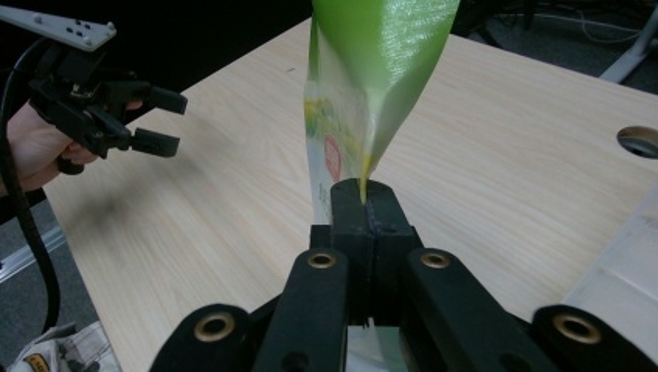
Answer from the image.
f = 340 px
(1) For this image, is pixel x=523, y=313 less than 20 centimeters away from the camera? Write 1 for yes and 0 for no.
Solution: 0
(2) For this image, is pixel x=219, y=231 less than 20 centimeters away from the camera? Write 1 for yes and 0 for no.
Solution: 0
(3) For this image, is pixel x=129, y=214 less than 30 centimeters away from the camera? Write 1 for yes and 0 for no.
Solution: 0
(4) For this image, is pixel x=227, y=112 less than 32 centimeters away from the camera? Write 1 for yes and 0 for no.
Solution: 0
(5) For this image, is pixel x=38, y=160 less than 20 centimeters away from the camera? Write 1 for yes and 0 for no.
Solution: 0
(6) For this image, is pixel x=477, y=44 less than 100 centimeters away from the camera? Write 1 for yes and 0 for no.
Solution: 1
